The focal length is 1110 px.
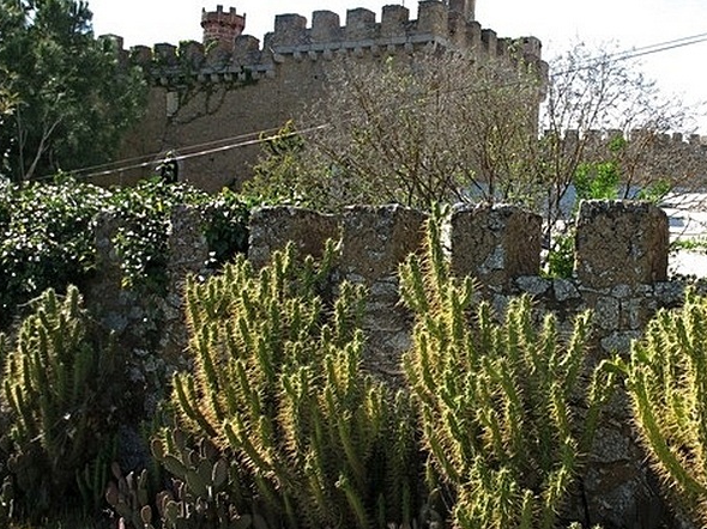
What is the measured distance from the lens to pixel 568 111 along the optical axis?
525 inches

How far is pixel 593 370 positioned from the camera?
5117 millimetres

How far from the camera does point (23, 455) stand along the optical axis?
20.4 ft

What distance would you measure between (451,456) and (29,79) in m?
19.8

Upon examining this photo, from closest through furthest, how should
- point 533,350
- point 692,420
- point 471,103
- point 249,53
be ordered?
point 692,420
point 533,350
point 471,103
point 249,53

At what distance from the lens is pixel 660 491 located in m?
4.88

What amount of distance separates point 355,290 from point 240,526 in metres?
1.33

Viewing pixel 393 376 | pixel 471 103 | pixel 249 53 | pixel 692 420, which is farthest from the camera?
pixel 249 53

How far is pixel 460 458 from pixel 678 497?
853 mm

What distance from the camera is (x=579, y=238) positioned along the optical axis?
5.51m

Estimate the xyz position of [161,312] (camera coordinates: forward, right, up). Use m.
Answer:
(6.97, -1.21, -0.31)

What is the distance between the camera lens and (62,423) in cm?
632

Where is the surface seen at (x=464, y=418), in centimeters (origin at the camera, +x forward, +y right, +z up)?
(450, 45, -62)

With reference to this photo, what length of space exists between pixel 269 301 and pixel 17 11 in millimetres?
19646

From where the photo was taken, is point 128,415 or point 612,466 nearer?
point 612,466

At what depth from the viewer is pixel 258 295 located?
18.3 ft

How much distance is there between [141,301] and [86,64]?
57.6ft

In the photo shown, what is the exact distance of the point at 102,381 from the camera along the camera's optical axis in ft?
21.5

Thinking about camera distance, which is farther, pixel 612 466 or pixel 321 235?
pixel 321 235

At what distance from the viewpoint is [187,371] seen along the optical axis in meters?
6.70

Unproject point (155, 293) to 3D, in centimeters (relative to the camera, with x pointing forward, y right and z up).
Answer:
(697, -125, -18)

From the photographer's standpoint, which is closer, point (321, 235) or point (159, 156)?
point (321, 235)

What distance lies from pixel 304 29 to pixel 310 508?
1956 centimetres
